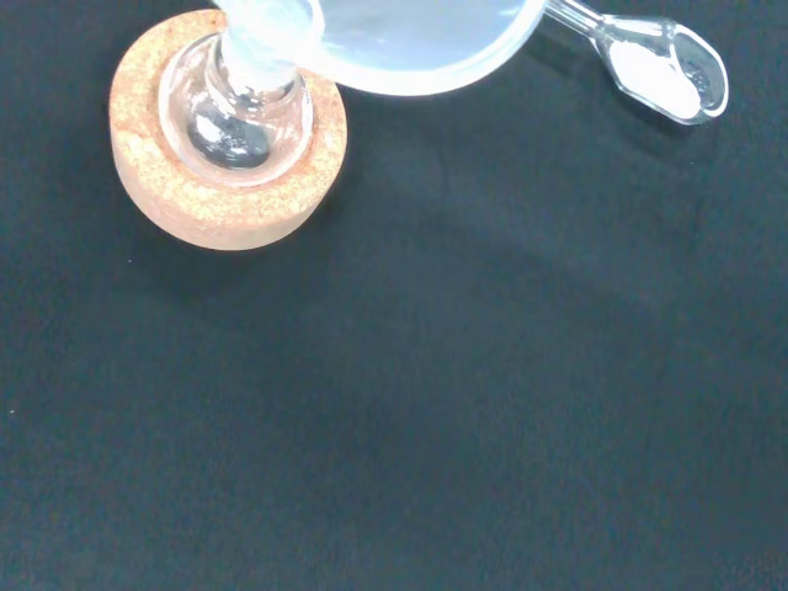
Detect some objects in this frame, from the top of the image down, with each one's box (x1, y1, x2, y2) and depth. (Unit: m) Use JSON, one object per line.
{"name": "clear glass spoon", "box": [547, 0, 729, 126], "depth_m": 0.343}
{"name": "round cork ring", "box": [110, 10, 347, 250], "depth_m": 0.244}

